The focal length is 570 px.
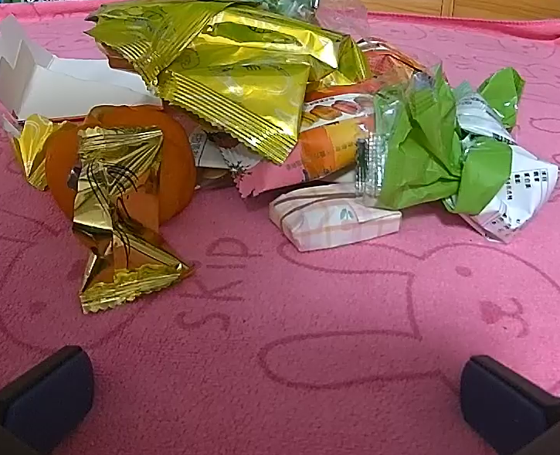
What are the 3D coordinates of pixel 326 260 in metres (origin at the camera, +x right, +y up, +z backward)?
(0.016, -0.011, -0.197)

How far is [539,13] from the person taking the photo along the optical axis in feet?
1.844

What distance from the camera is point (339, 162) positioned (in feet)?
0.716

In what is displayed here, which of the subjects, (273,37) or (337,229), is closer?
(337,229)

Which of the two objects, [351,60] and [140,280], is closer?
[140,280]

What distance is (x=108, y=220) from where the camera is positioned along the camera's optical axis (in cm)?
17.3

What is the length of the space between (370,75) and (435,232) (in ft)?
0.262

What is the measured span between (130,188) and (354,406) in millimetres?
100

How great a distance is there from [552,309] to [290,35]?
15.2cm

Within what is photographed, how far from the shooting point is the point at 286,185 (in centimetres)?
21.5

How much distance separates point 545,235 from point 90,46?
1.247ft

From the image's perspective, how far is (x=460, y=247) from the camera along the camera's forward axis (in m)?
0.207

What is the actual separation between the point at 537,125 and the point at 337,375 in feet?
0.788

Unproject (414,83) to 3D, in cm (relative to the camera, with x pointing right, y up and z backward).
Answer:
(4.7, 5.1, -19.5)

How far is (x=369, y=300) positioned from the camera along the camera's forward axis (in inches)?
7.06

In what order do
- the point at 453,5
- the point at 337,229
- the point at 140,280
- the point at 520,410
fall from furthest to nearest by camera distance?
the point at 453,5 > the point at 337,229 > the point at 140,280 > the point at 520,410

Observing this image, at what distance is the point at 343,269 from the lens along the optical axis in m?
0.193

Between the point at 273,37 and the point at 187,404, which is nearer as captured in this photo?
the point at 187,404

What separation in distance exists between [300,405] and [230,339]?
0.031m

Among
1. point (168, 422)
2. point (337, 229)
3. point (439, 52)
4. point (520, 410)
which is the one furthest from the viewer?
point (439, 52)

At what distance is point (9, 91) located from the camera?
0.288 meters

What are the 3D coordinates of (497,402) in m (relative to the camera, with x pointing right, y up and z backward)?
(0.048, -0.038, -0.116)

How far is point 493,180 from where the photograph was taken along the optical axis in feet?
0.641
